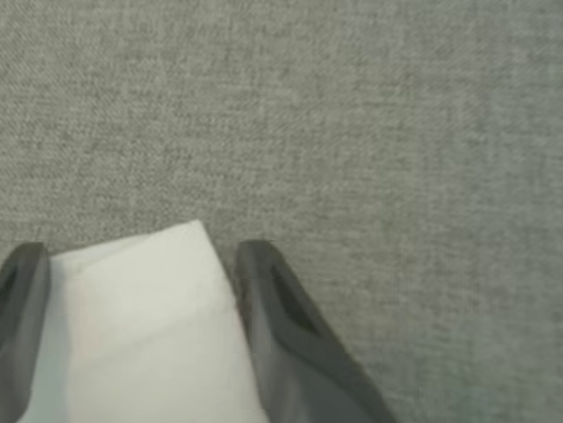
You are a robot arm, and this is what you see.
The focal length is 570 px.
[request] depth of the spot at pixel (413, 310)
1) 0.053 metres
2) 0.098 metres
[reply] 2
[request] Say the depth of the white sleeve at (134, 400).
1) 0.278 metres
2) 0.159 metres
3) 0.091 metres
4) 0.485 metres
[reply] 3
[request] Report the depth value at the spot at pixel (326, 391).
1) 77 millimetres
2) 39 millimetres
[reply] 1
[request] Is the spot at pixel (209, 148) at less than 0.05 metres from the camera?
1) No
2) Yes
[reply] 1
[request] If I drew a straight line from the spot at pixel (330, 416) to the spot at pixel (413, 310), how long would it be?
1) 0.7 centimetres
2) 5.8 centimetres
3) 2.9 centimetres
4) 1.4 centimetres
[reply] 3
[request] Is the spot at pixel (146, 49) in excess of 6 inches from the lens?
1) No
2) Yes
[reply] 1
